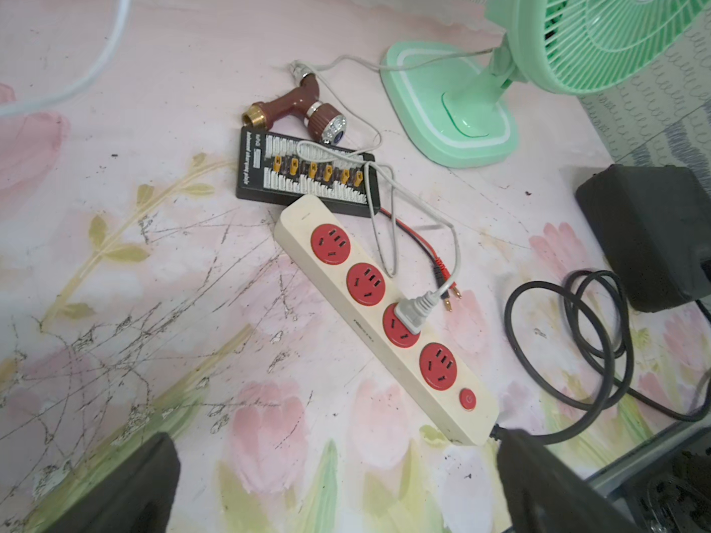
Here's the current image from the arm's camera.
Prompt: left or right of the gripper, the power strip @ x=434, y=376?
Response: right

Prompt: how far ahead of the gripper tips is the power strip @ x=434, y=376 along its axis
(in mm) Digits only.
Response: 150

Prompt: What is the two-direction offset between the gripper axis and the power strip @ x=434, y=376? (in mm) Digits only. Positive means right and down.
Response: 80, 123

